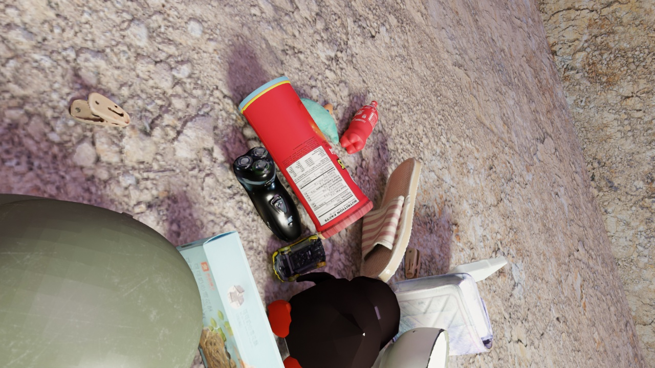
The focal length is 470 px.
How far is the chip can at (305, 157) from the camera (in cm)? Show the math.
Edge pixels: (257, 88), (349, 224)
True span parallel to the image plane ≈ 22.7 cm
Span in the image = sqrt((349 - 257)^2 + (224 - 88)^2) = 164 px
Distance = focal length * true span / span in the image = 470 * 22.7 / 164 = 65.1 cm
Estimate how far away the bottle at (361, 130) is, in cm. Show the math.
Edge pixels: (376, 102), (346, 152)
True span parallel to the image plane ≈ 10.5 cm
Span in the image = sqrt((376 - 346)^2 + (152 - 102)^2) = 58 px
Distance = focal length * true span / span in the image = 470 * 10.5 / 58 = 85.1 cm
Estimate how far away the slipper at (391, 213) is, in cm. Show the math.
Edge pixels: (406, 159), (387, 281)
True span parallel to the image plane ≈ 20.8 cm
Span in the image = sqrt((406 - 387)^2 + (281 - 159)^2) = 123 px
Distance = focal length * true span / span in the image = 470 * 20.8 / 123 = 79.5 cm
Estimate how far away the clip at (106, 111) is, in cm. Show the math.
Edge pixels: (83, 100), (127, 125)
True span parallel to the image plane ≈ 5.4 cm
Span in the image = sqrt((127 - 83)^2 + (125 - 100)^2) = 51 px
Distance = focal length * true span / span in the image = 470 * 5.4 / 51 = 49.8 cm
